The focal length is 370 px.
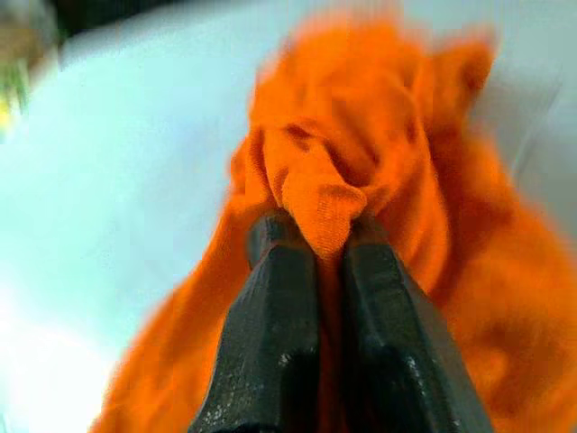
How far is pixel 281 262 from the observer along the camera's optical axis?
2.70 inches

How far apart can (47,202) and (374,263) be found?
349 millimetres

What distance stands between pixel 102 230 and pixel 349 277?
0.853 feet

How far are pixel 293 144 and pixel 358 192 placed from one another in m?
0.03

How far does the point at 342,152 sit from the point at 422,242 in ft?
0.12

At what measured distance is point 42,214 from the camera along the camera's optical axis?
319mm

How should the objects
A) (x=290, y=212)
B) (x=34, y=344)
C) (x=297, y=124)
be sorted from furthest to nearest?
(x=34, y=344) > (x=297, y=124) > (x=290, y=212)

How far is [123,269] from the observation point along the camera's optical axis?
0.24m

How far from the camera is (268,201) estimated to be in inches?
4.28

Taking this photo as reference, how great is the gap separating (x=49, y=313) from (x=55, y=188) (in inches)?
6.06

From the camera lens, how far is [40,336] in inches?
8.75

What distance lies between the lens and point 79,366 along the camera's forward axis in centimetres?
19.6

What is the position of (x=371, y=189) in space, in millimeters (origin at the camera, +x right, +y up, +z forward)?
(24, 6, 103)

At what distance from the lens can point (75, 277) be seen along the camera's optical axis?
25.1 centimetres

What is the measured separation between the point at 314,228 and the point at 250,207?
42 millimetres

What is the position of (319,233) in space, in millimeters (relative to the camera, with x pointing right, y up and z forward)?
(7, -5, 75)

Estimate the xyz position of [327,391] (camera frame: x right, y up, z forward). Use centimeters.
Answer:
(0.8, -3.2, 6.6)

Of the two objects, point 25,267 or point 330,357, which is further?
point 25,267

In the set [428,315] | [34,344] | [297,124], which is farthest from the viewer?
[34,344]

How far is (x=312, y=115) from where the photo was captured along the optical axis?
0.12 metres

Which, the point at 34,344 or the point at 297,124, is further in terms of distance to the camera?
the point at 34,344

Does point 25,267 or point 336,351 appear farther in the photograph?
point 25,267

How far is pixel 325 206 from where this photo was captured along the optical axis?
0.260 ft
